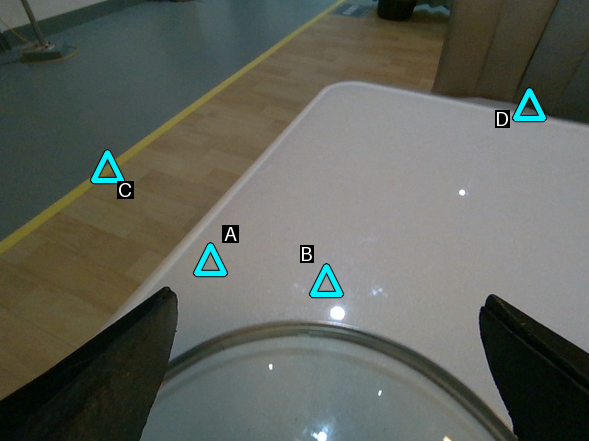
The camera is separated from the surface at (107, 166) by 166 centimetres.
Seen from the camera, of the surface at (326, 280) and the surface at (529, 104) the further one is the surface at (529, 104).
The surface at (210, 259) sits 28 centimetres from the camera.
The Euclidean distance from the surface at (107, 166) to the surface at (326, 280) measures 168 centimetres.
